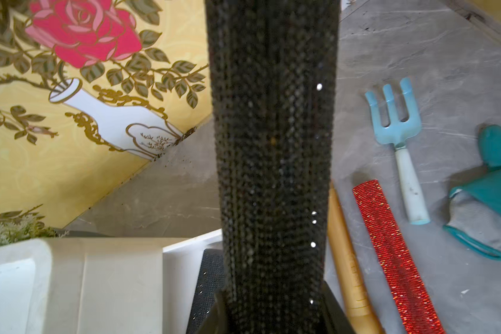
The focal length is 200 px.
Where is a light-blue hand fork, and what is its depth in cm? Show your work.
Location: (393, 134)
Endpoints: (387, 84), (422, 224)
Apparent size = sqrt((422 - 387)^2 + (224 - 84)^2) = 144 px
Actual size: about 22.1 cm
Depth = focal length * actual size / apparent size = 200 * 22.1 / 144 = 30.7 cm
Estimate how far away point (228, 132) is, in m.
0.055
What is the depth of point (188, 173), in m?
0.449
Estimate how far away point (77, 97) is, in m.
0.347
